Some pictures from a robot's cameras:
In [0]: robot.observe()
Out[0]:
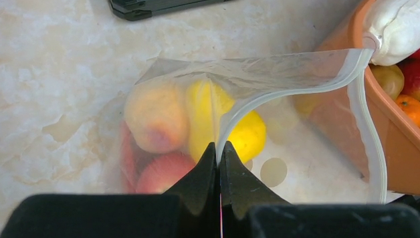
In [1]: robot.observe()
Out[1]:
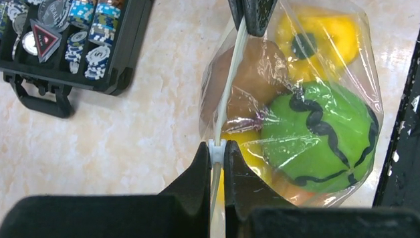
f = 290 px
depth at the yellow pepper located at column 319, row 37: 0.216 m
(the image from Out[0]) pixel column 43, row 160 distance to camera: 0.336 m
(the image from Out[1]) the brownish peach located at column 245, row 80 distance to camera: 0.209 m
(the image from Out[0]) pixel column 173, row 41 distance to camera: 0.402 m
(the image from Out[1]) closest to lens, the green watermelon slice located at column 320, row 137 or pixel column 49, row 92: The green watermelon slice located at column 320, row 137
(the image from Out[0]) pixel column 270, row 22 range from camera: 0.448 m
